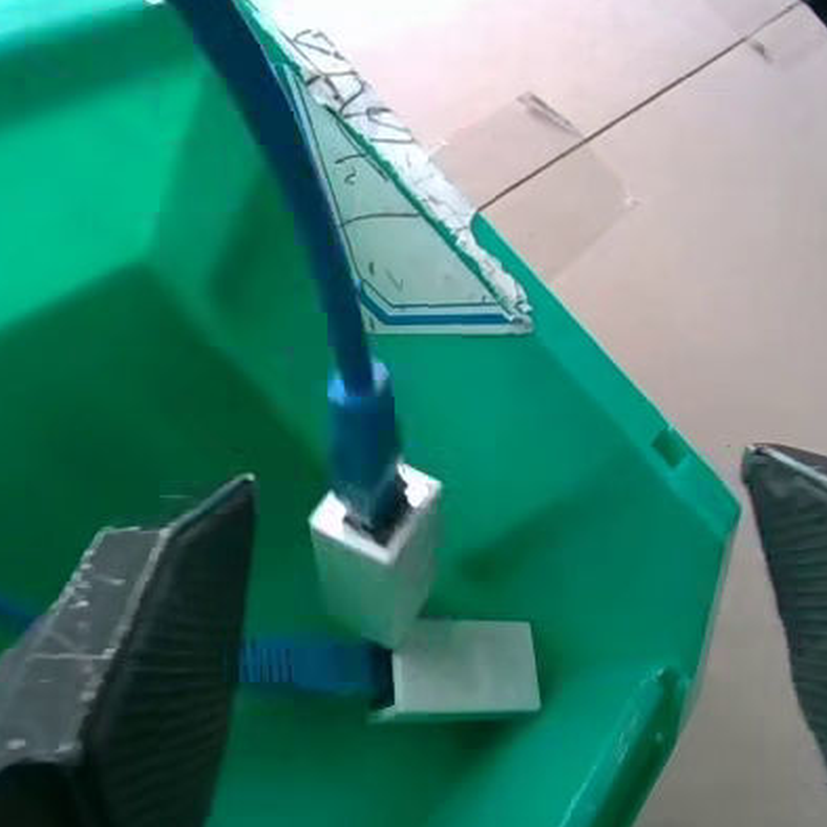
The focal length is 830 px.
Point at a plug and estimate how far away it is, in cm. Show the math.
Pixel: (374, 571)
Endpoints: (315, 556), (435, 556)
Span in the image = 435 - 315 = 120 px
Physical span ~ 2.4 cm
Distance = focal length * physical span / span in the image = 830 * 2.4 / 120 = 16.6 cm
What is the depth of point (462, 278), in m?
0.16
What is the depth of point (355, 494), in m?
0.15
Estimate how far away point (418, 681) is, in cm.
18.1
